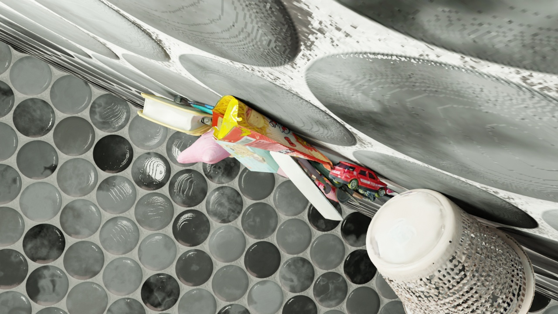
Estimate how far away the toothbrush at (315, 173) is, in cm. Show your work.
Edges: (299, 157), (329, 192)
Physical size parallel to the image plane ≈ 10.4 cm
Apparent size = sqrt((329 - 299)^2 + (192 - 157)^2) = 46 px
Focal length ≈ 400 px
Distance = focal length * physical size / apparent size = 400 * 10.4 / 46 = 90.4 cm
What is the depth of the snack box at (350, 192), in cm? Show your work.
Edges: (312, 174), (361, 199)
Physical size parallel to the image plane ≈ 16.4 cm
Apparent size = sqrt((361 - 312)^2 + (199 - 174)^2) = 55 px
Distance = focal length * physical size / apparent size = 400 * 16.4 / 55 = 119.3 cm
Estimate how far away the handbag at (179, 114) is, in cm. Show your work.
Edges: (143, 104), (210, 128)
Physical size parallel to the image plane ≈ 17.7 cm
Apparent size = sqrt((210 - 143)^2 + (128 - 104)^2) = 71 px
Distance = focal length * physical size / apparent size = 400 * 17.7 / 71 = 99.7 cm
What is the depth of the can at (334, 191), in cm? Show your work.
Edges: (314, 180), (351, 198)
Physical size parallel to the image plane ≈ 11.1 cm
Apparent size = sqrt((351 - 314)^2 + (198 - 180)^2) = 41 px
Distance = focal length * physical size / apparent size = 400 * 11.1 / 41 = 108.3 cm
